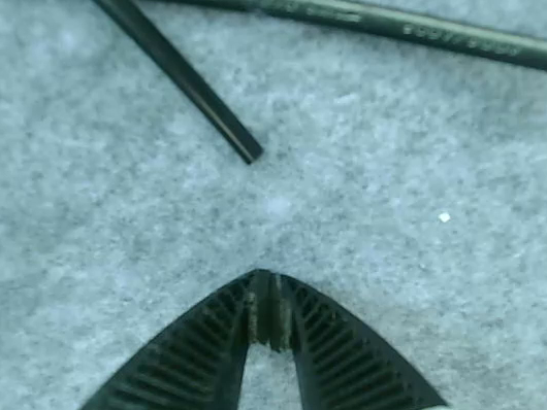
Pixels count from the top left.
Relative to the surface at (x=201, y=162), how far back does the surface at (x=265, y=350) sit (metres)? Answer in a sentence. Answer: Depth difference is 0.021 metres.
From the camera, how far is the surface at (x=262, y=130) (metres)? Answer in a sentence. Answer: The camera is 0.098 metres from the surface at (x=262, y=130).
The surface at (x=166, y=289) farther than the surface at (x=262, y=100) by (metres)? Tell me briefly. Answer: 0.024 metres more distance.
How far is the surface at (x=189, y=173) from me, looking through this camera (metres)? Tell me briefly. Answer: 0.104 metres from the camera.
How far is the surface at (x=65, y=336) from me, looking through this camera (metres)? Answer in a sentence. Answer: Its depth is about 0.129 metres.
Find the distance between the surface at (x=166, y=289) and the surface at (x=201, y=162). (in metres) Tell me briefly. Answer: About 0.036 metres.
